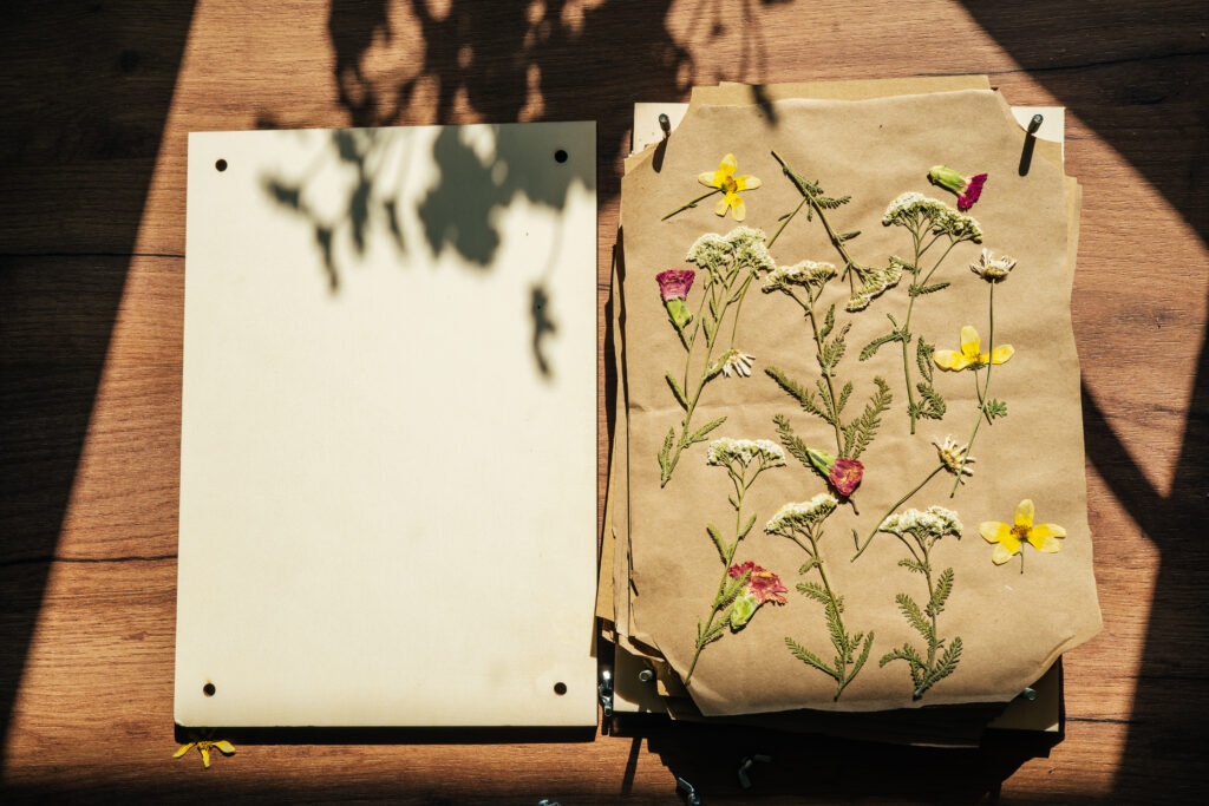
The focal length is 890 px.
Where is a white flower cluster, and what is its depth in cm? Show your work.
Position in the image: (933, 215)
Endpoints: (889, 204), (980, 230)
Size in the image = √((980 − 889)² + (230 − 204)²) = 95 px
Actual size ≈ 4.6 cm
Distance = focal length × actual size ÷ size in the image = 890 × 4.6 ÷ 95 = 43.1 cm
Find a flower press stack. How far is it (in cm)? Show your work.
Position in the image: (844, 415)
Endpoints: (840, 731), (854, 83)
Size in the image = √((854 − 840)² + (731 − 83)²) = 648 px
Actual size ≈ 31.5 cm
Distance = focal length × actual size ÷ size in the image = 890 × 31.5 ÷ 648 = 43.3 cm
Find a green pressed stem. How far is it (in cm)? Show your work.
Position in the image: (725, 567)
Endpoints: (687, 683), (757, 470)
Size in the image = √((757 − 687)² + (683 − 470)²) = 224 px
Actual size ≈ 10.9 cm
Distance = focal length × actual size ÷ size in the image = 890 × 10.9 ÷ 224 = 43.3 cm
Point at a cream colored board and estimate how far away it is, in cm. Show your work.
Position in the image: (389, 426)
Endpoints: (379, 721), (398, 132)
Size in the image = √((398 − 379)² + (721 − 132)²) = 589 px
Actual size ≈ 31.1 cm
Distance = focal length × actual size ÷ size in the image = 890 × 31.1 ÷ 589 = 47.0 cm
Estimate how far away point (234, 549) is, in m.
0.472
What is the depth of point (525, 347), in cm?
47.1
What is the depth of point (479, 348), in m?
0.471
